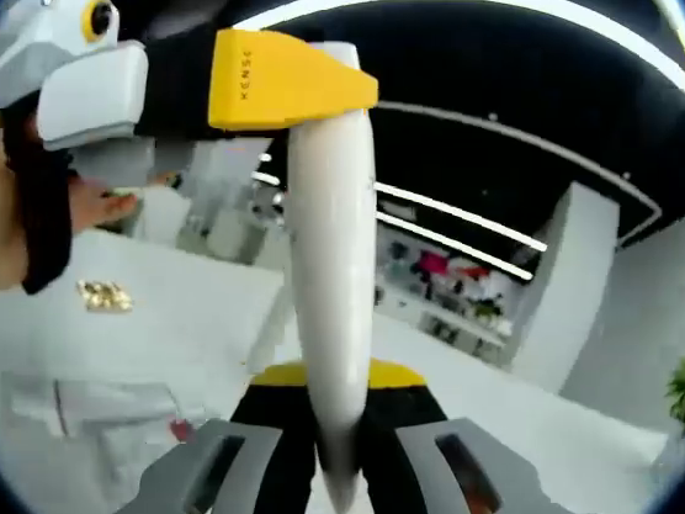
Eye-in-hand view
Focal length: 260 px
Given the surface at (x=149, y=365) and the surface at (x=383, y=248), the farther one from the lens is the surface at (x=383, y=248).
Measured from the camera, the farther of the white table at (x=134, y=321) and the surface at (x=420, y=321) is the surface at (x=420, y=321).
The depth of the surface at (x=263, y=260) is 287.1cm.
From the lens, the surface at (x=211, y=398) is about 18.1cm away.
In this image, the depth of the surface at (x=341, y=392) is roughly 6.6cm.
